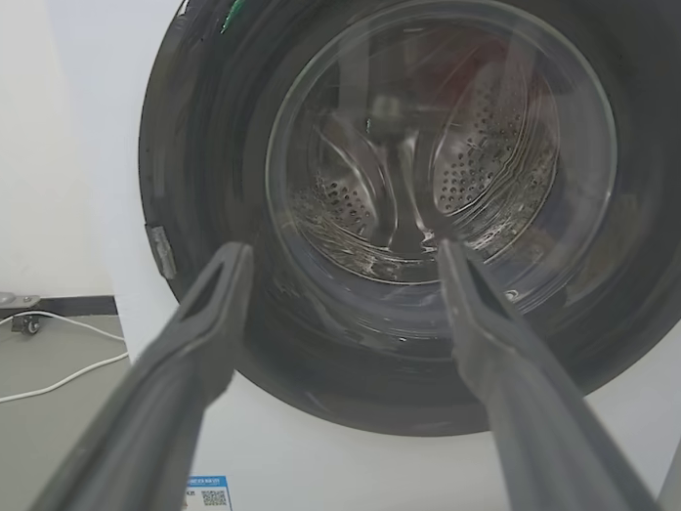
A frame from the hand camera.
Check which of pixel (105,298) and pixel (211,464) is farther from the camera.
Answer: pixel (105,298)
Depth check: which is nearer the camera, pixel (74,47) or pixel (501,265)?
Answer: pixel (74,47)
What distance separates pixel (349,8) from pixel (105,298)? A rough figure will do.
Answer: 100 centimetres
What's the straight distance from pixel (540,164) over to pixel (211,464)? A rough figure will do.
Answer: 47 centimetres
